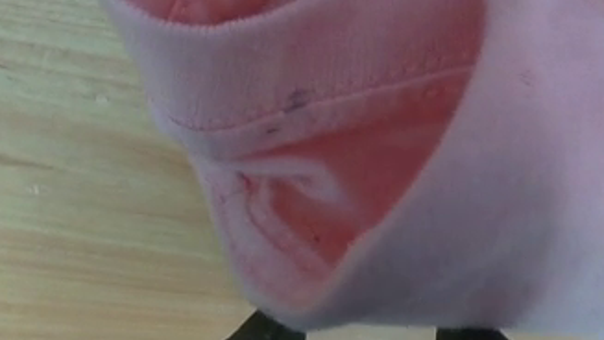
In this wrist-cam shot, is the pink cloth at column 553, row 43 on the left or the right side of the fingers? right
